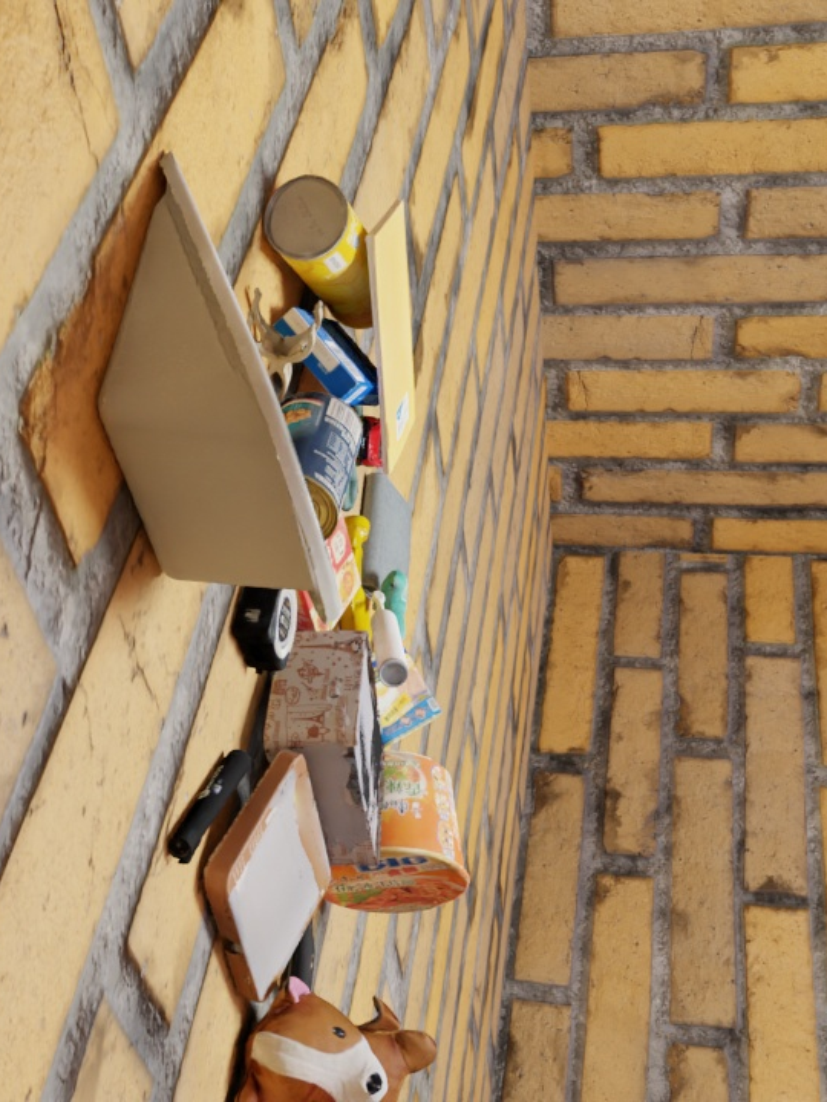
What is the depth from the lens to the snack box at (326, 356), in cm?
120.0
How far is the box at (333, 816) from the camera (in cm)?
113.2
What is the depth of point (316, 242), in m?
1.157
